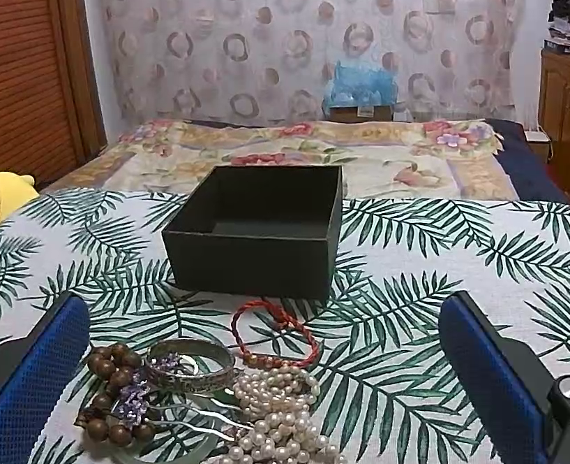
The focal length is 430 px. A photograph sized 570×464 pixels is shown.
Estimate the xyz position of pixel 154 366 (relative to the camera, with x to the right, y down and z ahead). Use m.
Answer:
(-0.077, 0.083, 0.244)

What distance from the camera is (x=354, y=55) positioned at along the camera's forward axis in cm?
203.4

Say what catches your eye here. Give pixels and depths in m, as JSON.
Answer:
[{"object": "bed", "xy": [407, 223], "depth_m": 0.404}]

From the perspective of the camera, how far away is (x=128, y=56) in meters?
2.186

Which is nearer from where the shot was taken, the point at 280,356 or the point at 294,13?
the point at 280,356

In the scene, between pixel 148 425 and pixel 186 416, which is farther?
pixel 186 416

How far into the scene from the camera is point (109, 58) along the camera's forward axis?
221.5cm

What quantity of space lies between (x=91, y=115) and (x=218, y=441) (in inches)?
63.61

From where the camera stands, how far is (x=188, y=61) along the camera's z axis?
7.072 feet

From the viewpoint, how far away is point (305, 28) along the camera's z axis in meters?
1.996

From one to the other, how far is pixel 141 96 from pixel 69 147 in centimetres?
105.1

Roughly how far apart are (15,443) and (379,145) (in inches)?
54.52

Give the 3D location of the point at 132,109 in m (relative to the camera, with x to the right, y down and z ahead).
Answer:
(-0.905, -0.711, 2.358)

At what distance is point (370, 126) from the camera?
1.502 m

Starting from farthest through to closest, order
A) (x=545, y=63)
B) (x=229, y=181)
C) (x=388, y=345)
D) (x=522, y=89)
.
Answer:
(x=522, y=89), (x=545, y=63), (x=229, y=181), (x=388, y=345)

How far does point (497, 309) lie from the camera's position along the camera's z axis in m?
0.294

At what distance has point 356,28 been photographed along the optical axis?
1.963m

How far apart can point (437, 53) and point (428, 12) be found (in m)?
0.211
